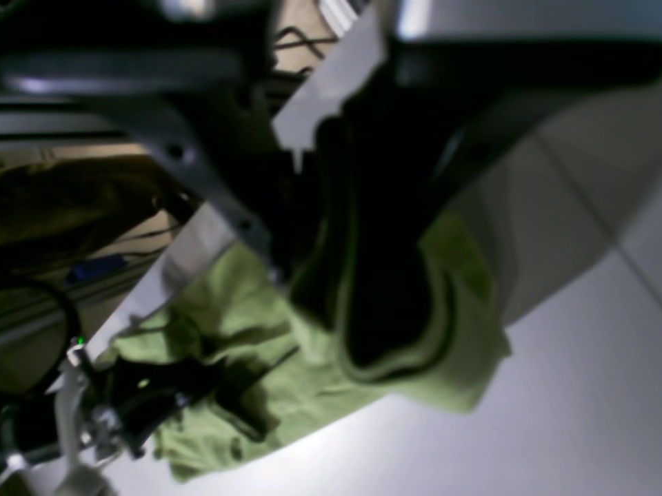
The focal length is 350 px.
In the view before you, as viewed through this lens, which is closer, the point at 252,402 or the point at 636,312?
the point at 636,312

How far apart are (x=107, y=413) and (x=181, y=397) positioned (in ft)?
0.18

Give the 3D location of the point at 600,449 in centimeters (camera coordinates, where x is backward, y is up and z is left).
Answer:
(-20.6, -11.1, -14.8)

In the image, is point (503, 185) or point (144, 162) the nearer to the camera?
point (503, 185)

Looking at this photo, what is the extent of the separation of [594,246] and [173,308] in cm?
34.8

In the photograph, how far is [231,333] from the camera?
33.5 cm

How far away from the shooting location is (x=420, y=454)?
0.27m

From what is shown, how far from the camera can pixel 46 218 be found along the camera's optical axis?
2.884 ft

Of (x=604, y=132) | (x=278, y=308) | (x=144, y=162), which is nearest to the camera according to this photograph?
(x=604, y=132)

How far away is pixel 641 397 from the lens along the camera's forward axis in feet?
0.62

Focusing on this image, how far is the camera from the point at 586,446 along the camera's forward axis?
20.9 centimetres

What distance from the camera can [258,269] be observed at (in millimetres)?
296

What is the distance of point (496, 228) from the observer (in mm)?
199

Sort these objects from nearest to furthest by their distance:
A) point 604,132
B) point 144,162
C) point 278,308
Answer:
point 604,132 → point 278,308 → point 144,162

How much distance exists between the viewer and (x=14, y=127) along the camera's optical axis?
248mm

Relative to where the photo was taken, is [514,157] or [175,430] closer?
[514,157]

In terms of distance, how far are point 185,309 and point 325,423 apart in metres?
0.17

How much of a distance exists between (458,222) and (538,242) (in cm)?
3.9

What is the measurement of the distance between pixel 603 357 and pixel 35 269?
108.7 centimetres

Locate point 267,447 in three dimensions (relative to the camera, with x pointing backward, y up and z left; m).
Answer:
(-0.350, -0.191, 0.061)

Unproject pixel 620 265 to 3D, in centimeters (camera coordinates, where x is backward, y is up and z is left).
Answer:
(-17.8, -0.8, -13.8)

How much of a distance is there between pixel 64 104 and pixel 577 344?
1.153ft

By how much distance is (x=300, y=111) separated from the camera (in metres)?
0.24
